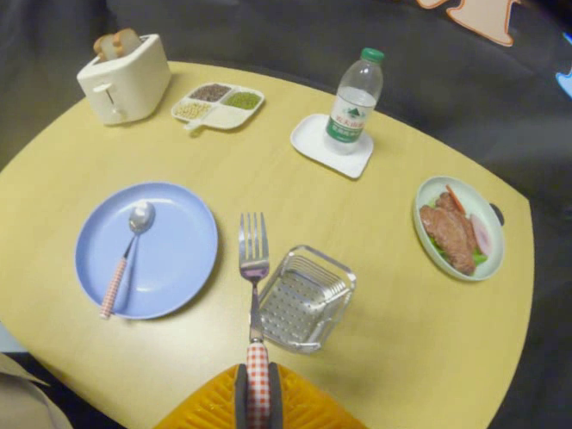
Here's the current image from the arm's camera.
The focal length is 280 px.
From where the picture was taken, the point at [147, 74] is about 45 cm away.
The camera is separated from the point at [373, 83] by 36 cm.
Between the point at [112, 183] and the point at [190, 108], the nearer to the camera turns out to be the point at [112, 183].
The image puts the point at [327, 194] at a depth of 44 cm.
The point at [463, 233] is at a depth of 37 cm.
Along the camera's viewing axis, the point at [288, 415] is 8 cm out.
